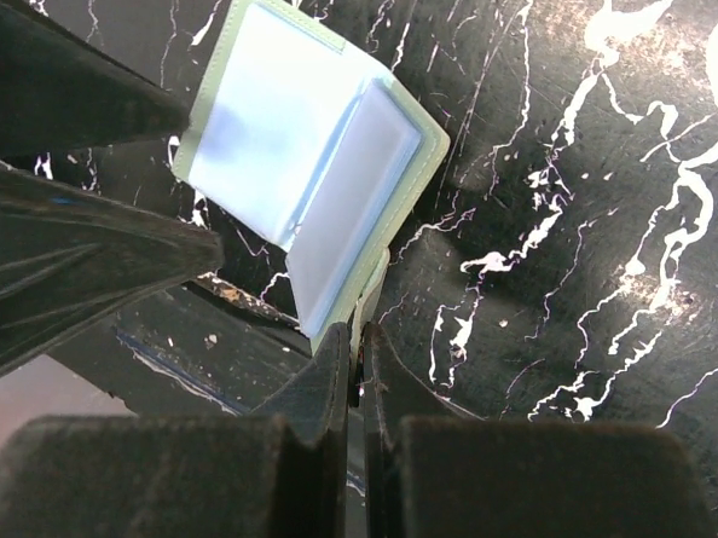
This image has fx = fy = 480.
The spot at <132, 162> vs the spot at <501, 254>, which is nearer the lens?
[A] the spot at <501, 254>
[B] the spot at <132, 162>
A
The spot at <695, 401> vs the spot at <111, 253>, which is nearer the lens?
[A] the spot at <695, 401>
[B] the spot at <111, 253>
B
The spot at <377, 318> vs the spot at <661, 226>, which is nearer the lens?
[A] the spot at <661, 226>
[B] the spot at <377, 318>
A
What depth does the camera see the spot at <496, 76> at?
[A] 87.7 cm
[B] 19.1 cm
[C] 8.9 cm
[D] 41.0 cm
B
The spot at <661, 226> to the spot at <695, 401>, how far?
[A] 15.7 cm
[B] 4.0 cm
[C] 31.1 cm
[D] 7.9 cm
D
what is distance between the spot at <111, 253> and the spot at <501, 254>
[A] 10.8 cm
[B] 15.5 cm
B
